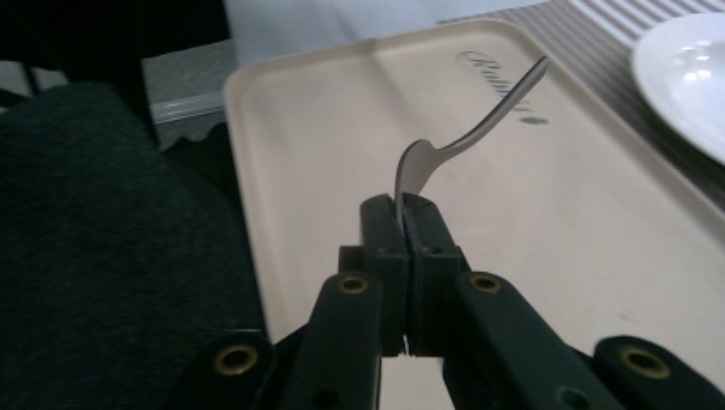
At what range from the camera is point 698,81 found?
11.34 inches

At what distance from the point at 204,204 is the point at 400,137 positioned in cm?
14.1

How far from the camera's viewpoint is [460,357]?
7.2cm

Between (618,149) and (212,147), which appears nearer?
(618,149)

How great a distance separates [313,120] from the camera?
28.1 centimetres

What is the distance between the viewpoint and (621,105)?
29.4cm

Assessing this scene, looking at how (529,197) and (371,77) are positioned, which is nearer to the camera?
(529,197)

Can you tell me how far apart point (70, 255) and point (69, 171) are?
0.048 meters

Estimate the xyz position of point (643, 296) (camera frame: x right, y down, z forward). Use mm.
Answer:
(153, 50, 201)

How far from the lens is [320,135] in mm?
272

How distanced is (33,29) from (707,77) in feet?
1.838

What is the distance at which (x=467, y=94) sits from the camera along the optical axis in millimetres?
297

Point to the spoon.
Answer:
(479,125)

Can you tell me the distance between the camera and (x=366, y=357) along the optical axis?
0.054 metres

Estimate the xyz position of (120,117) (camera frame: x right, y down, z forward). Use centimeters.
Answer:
(-15.9, -5.8, 24.4)

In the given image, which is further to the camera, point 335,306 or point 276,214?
point 276,214

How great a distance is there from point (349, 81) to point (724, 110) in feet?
0.925

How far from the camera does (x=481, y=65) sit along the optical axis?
319mm
